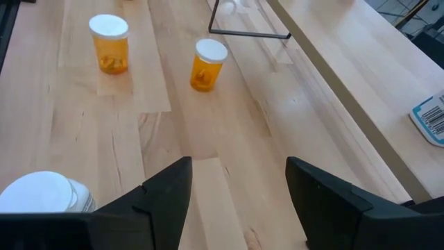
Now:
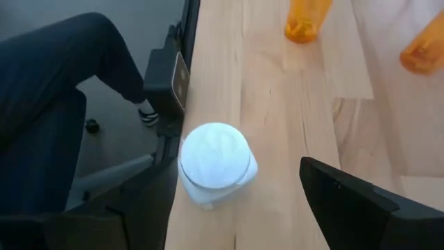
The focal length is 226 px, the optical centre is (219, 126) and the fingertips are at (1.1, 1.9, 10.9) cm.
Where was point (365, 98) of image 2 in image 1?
[164, 111]
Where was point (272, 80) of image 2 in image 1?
[86, 105]
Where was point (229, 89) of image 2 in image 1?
[40, 116]
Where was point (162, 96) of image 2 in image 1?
out of view
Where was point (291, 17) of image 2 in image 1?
[98, 53]
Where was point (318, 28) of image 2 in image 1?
[127, 62]
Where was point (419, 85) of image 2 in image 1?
[202, 98]
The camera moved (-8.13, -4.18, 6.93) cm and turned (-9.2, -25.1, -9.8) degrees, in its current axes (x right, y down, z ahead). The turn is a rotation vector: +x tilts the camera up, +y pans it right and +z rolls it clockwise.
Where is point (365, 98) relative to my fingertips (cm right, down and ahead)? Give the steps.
Match in image 1: (164, 111)
Lens distortion: small
With the camera's turn undone = (164, 111) rotated by (9.2, 25.1, 9.8) degrees = (271, 73)
Disparity in x = 271 − 365 = -94 px
Pixels from centre = 271 − 219 = 52 px
Depth = (focal length × move right − pixels from centre × move ahead) / disparity = (226 × (-8.13) − 52 × 6.93) / (-94) = (-1837.38 − 360.36) / (-94) = -2197.74 / (-94) = 23.4 cm
Right of the camera = (x − centre x) × depth / focal length = (365 − 219) × 23.4 / 226 = 15.1 cm
Down from the camera = (y − centre y) × depth / focal length = (98 − 126) × 23.4 / 226 = -2.9 cm
From the fingertips = (right, down, depth) − fingertips = (15.1, -2.9, 23.4) − (1.1, 1.9, 10.9) = (14.0, -4.8, 12.5) cm
Is that point where the fingertips would close? no
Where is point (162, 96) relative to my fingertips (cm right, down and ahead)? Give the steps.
Match in image 1: out of view, so can't triangulate
Depth by eye ≈ 18.5 cm
Right of the camera = (x − centre x) × depth / focal length = (162 − 219) × 18.5 / 226 = -4.7 cm
Down from the camera = (y − centre y) × depth / focal length = (96 − 126) × 18.5 / 226 = -2.5 cm
From the fingertips = (right, down, depth) − fingertips = (-4.7, -2.5, 18.5) − (1.1, 1.9, 10.9) = (-5.8, -4.4, 7.6) cm
Is that point where the fingertips would close? no
